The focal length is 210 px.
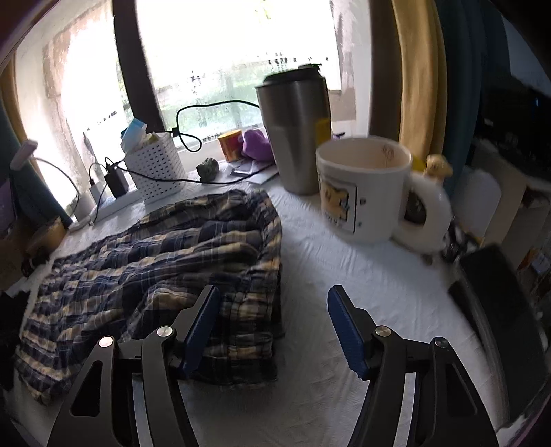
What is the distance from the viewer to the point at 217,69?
420mm

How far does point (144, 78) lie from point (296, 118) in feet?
1.49

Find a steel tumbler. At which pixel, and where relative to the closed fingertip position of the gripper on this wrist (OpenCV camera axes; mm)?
[296, 134], offset (26, -156, 104)

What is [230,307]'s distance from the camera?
0.415ft

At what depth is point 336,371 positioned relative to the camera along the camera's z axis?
12.0cm

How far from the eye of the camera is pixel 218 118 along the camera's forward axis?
50.6cm

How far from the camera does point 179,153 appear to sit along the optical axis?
475 millimetres

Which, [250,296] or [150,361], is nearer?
[150,361]

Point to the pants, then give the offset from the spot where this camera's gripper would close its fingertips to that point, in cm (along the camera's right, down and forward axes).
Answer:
(165,261), offset (-9.4, -1.3, 3.7)

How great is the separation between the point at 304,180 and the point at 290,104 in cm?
10.5

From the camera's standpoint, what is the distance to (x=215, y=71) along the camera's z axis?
1.387 ft

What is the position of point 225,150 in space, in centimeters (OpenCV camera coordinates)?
(-11.2, -19.5, 45.6)

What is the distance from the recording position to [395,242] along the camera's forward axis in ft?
0.64

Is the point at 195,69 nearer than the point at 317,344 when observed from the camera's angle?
No

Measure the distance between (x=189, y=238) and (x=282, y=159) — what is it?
15.7 centimetres

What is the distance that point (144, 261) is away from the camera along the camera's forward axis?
18.8cm

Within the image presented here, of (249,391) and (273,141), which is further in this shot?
(273,141)

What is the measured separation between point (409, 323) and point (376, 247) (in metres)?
0.09

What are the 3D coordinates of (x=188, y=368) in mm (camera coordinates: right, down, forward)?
(-32, 49, 63)
